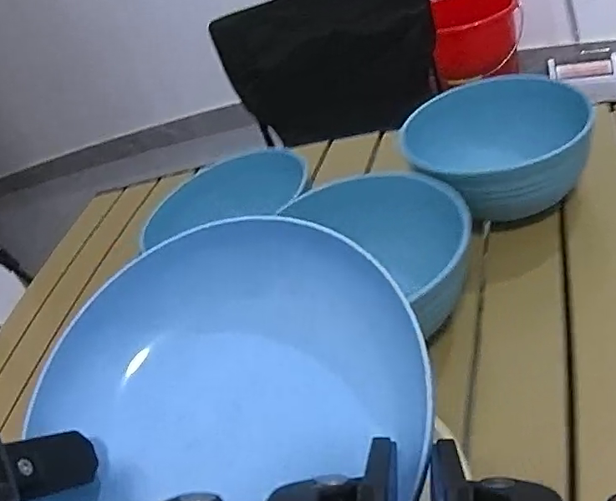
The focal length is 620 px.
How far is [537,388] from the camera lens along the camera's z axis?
13.06 inches

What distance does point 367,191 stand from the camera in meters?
0.44

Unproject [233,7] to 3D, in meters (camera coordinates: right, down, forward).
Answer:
(-0.256, -0.767, 1.863)

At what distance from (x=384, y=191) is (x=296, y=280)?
0.25 meters

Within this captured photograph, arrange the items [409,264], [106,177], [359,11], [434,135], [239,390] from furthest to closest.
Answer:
[106,177], [359,11], [434,135], [409,264], [239,390]

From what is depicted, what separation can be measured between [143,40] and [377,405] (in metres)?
2.11

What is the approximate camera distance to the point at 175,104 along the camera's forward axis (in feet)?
7.21

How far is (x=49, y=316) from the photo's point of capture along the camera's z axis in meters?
0.62

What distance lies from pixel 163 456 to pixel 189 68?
80.36 inches

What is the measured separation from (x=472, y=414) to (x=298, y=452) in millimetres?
193

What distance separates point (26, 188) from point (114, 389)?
2861mm

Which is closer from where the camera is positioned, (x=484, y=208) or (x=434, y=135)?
(x=484, y=208)

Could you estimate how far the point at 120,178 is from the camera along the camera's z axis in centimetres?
228.7

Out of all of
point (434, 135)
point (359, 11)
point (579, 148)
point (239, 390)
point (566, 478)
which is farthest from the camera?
point (359, 11)

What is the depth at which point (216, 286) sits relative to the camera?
8.15 inches

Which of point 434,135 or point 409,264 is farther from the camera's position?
point 434,135

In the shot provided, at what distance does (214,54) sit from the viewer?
6.577 feet

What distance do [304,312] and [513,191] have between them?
0.25 metres

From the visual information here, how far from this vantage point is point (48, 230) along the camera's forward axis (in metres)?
2.23

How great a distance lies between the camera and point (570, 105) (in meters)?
0.44

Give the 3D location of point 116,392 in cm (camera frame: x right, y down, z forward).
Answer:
(-6.8, 4.8, 20.6)

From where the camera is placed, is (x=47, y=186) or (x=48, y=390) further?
(x=47, y=186)

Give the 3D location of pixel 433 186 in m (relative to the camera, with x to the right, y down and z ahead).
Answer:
(0.082, -0.043, 0.402)
